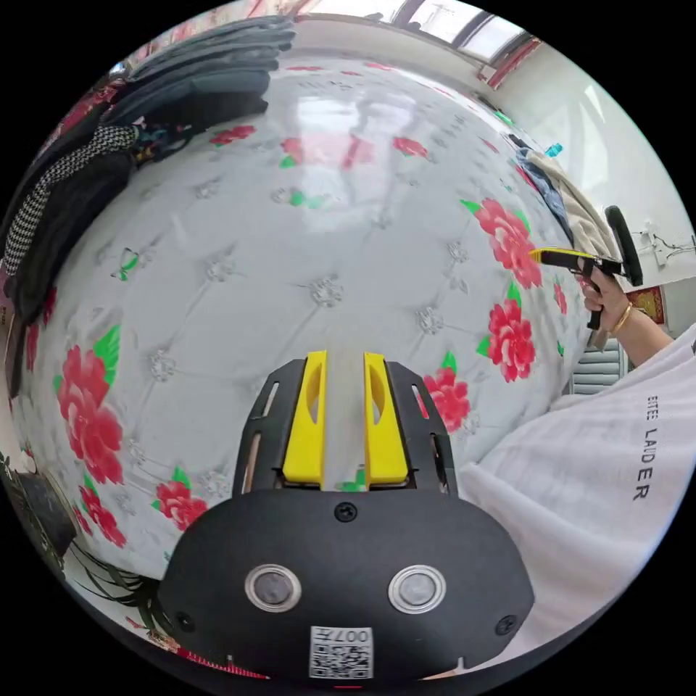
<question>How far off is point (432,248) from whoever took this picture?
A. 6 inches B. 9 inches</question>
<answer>B. 9 inches</answer>
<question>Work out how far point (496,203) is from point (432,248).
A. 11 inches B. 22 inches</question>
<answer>A. 11 inches</answer>
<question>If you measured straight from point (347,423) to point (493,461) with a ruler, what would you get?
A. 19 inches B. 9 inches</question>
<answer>B. 9 inches</answer>
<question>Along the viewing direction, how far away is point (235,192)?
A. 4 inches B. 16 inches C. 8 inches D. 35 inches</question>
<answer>C. 8 inches</answer>
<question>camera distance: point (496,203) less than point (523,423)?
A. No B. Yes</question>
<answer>A. No</answer>
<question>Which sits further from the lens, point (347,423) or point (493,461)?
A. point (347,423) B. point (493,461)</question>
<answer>B. point (493,461)</answer>
